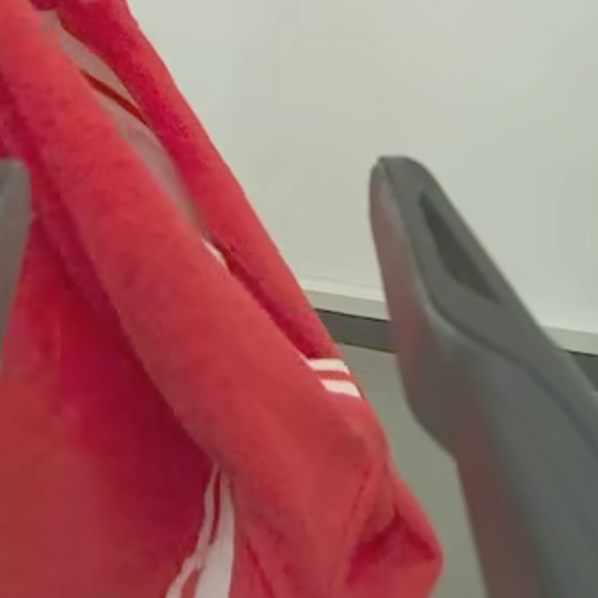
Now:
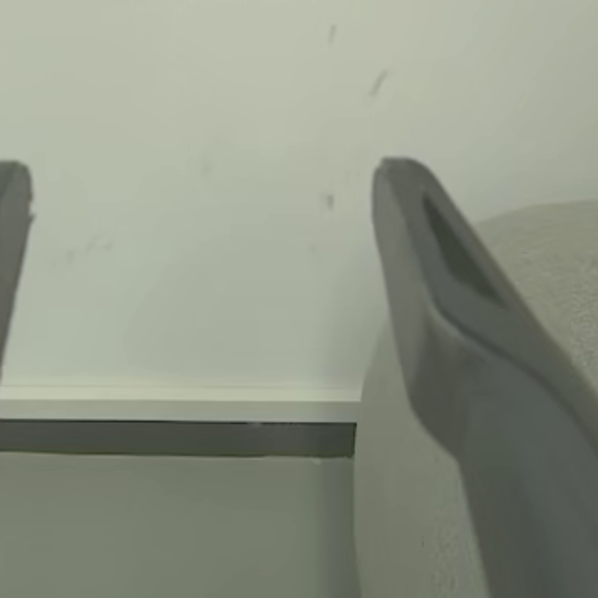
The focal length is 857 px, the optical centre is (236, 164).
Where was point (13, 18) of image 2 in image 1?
out of view
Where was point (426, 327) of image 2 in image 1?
on the gripper
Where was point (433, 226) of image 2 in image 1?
on the gripper
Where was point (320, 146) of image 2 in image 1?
out of view
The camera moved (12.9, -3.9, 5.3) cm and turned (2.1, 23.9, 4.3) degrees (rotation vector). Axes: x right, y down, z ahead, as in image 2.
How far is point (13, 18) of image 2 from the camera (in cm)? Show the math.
In image 1: out of view, so can't triangulate
Depth by eye ≈ 57.2 cm
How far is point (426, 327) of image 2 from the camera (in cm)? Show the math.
In image 1: it moves with the camera, so can't triangulate
Depth by eye ≈ 8.7 cm
